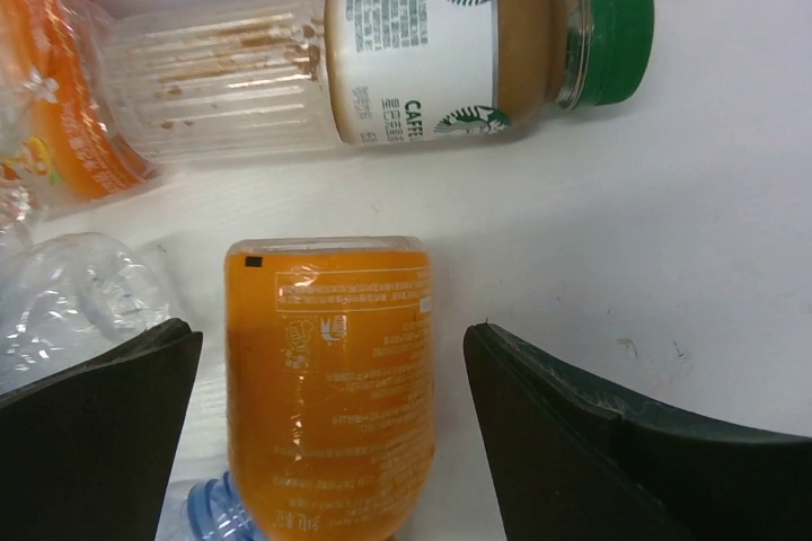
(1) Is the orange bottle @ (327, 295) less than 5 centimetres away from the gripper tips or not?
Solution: yes
